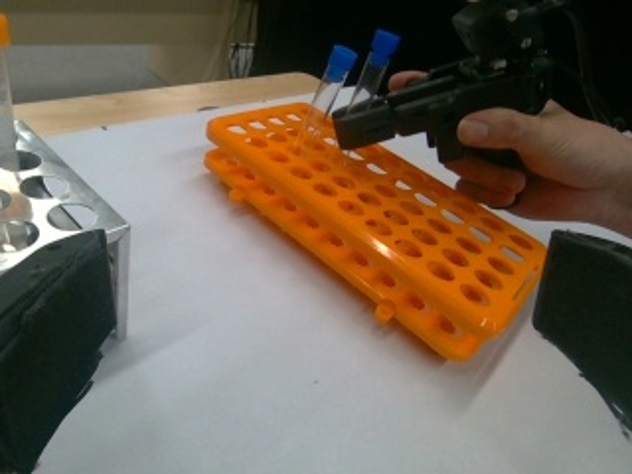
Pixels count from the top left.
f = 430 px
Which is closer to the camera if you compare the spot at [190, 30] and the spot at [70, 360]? spot at [70, 360]
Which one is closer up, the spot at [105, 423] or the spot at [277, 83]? spot at [105, 423]
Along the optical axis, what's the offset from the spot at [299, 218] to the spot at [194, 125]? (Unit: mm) 112
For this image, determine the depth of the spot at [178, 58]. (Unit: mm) 1985
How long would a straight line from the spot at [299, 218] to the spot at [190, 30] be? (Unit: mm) 1681
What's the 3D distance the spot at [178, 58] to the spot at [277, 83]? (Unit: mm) 1615
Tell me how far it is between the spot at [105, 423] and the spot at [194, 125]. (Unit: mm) 303
